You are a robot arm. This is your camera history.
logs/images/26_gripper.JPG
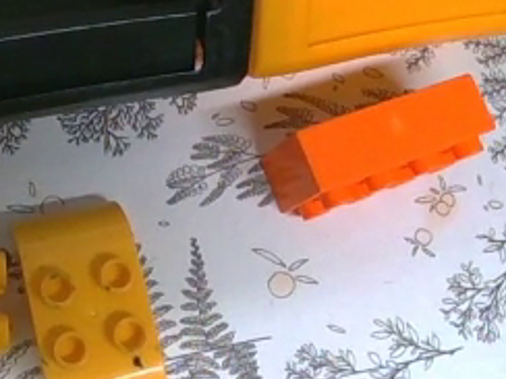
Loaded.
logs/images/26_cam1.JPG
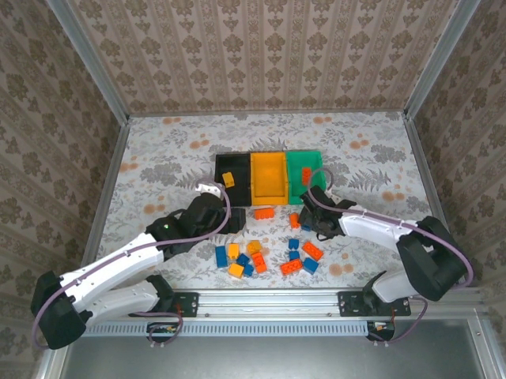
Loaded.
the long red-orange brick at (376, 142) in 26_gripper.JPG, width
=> Approximately 24mm.
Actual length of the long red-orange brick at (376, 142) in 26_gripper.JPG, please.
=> Approximately 70mm.
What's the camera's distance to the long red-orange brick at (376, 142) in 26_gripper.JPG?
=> Approximately 236mm.
